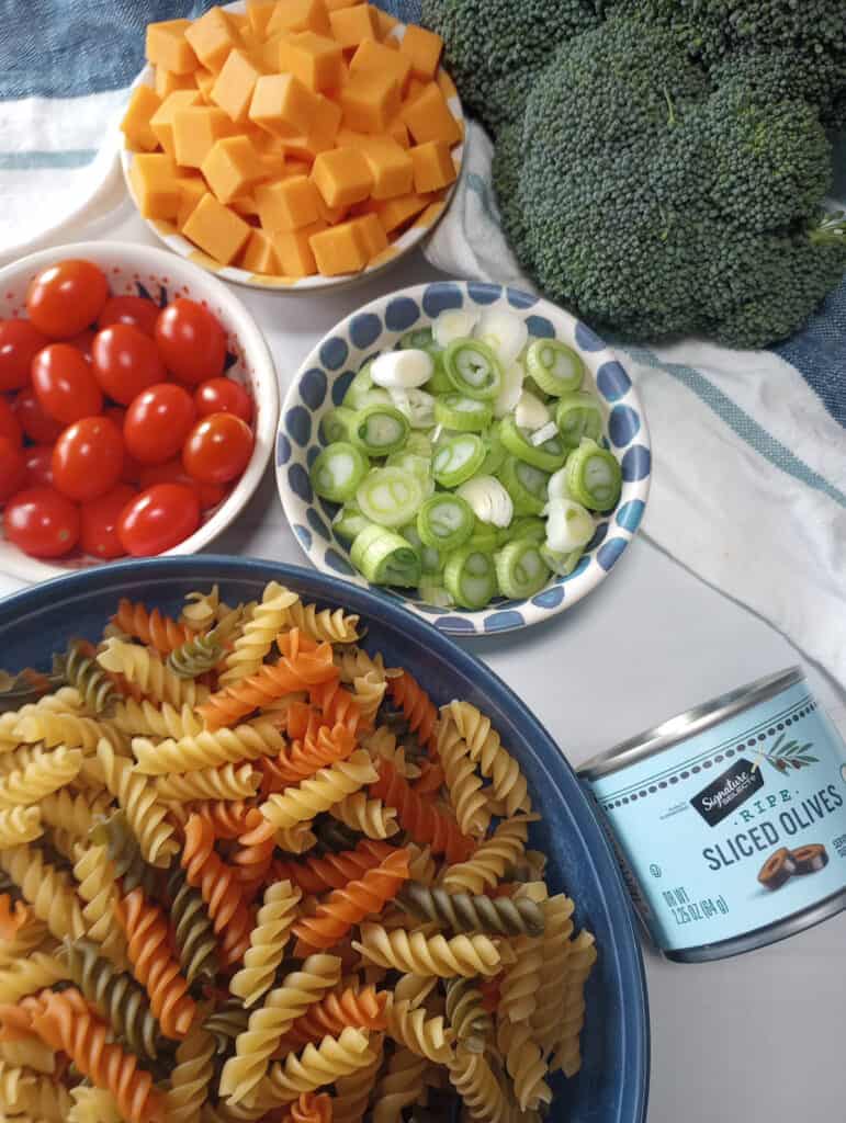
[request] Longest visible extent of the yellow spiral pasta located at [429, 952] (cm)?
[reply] 3.7 cm
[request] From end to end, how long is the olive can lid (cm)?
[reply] 6.4 cm
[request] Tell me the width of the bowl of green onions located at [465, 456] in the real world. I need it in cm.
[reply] 10.5 cm
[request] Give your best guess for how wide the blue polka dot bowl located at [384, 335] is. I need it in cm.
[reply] 11.5 cm
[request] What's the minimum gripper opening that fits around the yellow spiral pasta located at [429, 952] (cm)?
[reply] 0.9 cm
